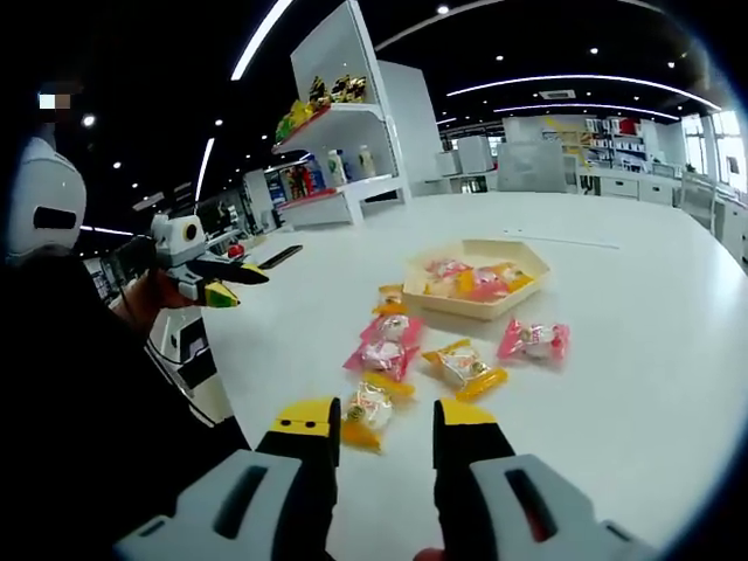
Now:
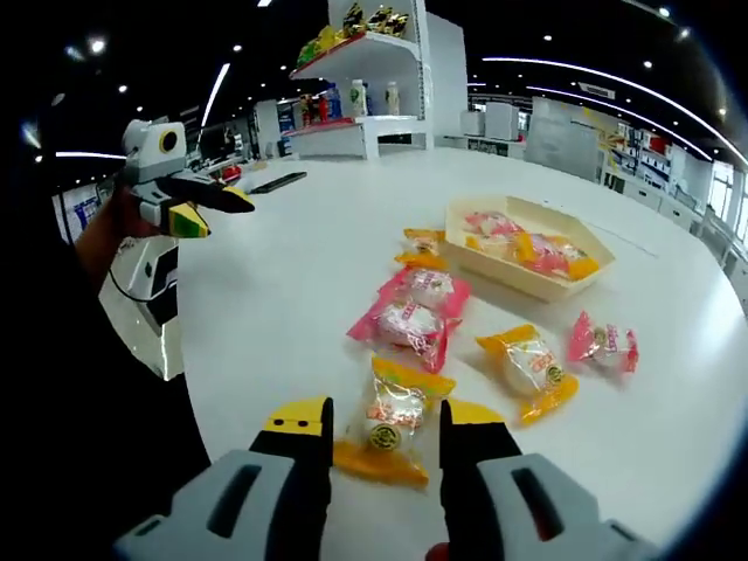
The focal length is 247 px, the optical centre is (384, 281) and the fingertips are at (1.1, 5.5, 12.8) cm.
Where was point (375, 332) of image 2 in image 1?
[361, 363]
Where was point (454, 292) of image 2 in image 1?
[409, 327]
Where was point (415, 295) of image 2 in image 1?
[385, 334]
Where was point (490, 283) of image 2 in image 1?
[444, 315]
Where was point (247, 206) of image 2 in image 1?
[262, 278]
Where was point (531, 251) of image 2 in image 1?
[471, 284]
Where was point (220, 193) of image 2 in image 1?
[239, 270]
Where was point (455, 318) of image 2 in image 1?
[413, 345]
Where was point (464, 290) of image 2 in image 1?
[417, 324]
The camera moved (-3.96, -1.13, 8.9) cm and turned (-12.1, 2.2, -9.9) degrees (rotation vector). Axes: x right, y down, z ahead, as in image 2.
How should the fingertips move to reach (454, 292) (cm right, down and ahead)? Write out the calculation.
Match in image 1: (409, 327)
Lens distortion: small
Without the rotation = (409, 327) rotated by (12.1, -2.2, 9.9) degrees = (395, 277)
Parallax in x = 395 − 454 = -59 px
Pixels from centre = 395 − 384 = 11 px
Depth = (focal length × move right − pixels from centre × move ahead) / parallax = (247 × (-3.96) − 11 × 8.9) / (-59) = (-978.12 − 97.9) / (-59) = -1076.02 / (-59) = 18.2 cm
Right of the camera = (x − centre x) × depth / focal length = (454 − 384) × 18.2 / 247 = 5.2 cm
Down from the camera = (y − centre y) × depth / focal length = (292 − 281) × 18.2 / 247 = 0.8 cm
From the fingertips = (right, down, depth) − fingertips = (5.2, 0.8, 18.2) − (1.1, 5.5, 12.8) = (4.1, -4.7, 5.4) cm
Between the fingers? no
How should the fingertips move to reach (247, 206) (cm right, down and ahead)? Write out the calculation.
Match in image 1: (262, 278)
Lens distortion: too large to triangulate
Depth ≈ 22.6 cm
Right of the camera ≈ -14.7 cm
Down from the camera ≈ -8.0 cm
From the fingertips = (right, down, depth) − fingertips = (-14.7, -8.0, 22.6) − (1.1, 5.5, 12.8) = (-15.8, -13.5, 9.8) cm
Between the fingers? no
